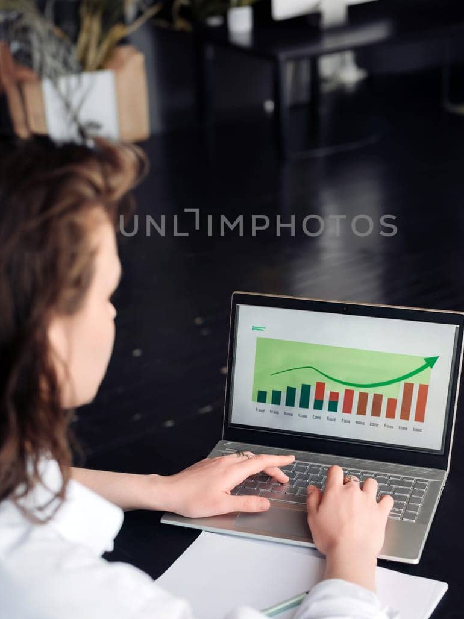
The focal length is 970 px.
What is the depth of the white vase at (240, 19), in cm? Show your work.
Endpoints: (238, 7), (238, 36)
Real span ≈ 15.6 cm
Span in pixels = 36 - 7 = 29 px
Depth = focal length · real span / span in pixels = 970 · 15.6 / 29 = 521.8 cm
